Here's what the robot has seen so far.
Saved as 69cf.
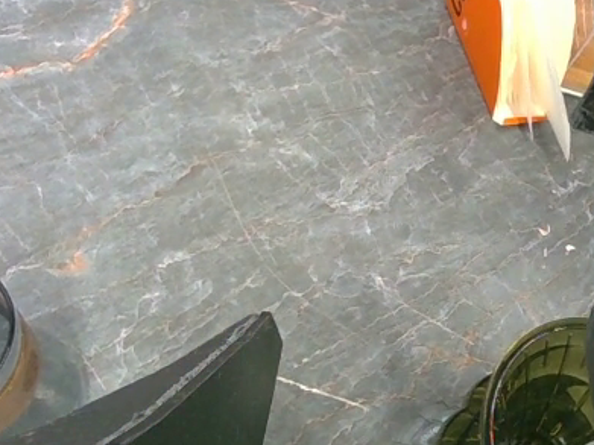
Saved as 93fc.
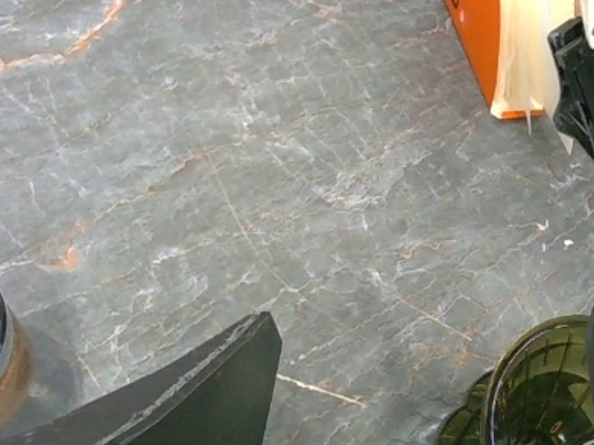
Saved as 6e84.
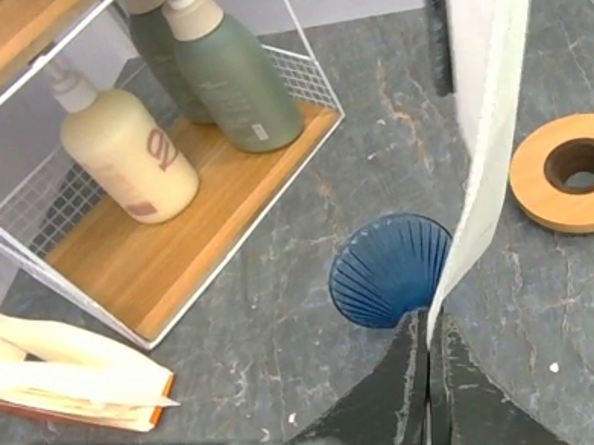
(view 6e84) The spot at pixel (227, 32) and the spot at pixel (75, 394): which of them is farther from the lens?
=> spot at pixel (227, 32)
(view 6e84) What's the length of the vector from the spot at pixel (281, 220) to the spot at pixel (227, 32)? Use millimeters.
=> 176
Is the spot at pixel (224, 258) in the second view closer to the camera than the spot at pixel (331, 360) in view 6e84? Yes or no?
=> yes
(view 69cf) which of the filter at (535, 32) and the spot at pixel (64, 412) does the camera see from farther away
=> filter at (535, 32)
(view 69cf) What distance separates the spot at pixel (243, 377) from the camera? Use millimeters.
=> 127
